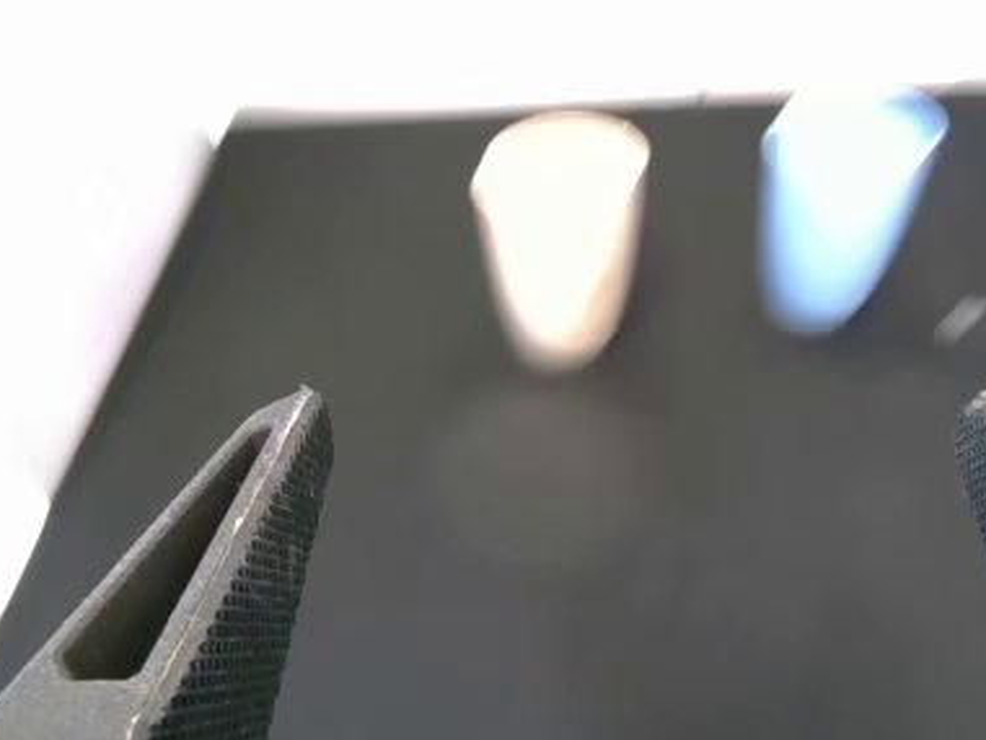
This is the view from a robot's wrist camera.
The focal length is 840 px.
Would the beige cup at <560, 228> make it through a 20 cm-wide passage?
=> yes
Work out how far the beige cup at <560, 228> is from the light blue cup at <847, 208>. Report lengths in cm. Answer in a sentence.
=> Taking depth into account, the beige cup at <560, 228> and the light blue cup at <847, 208> are 14.2 cm apart.
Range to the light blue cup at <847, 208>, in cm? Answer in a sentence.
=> The distance between the lens and the light blue cup at <847, 208> is 40.6 cm.
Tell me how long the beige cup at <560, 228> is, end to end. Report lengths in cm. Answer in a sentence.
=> A ruler laid along the beige cup at <560, 228> would read about 13.1 cm.
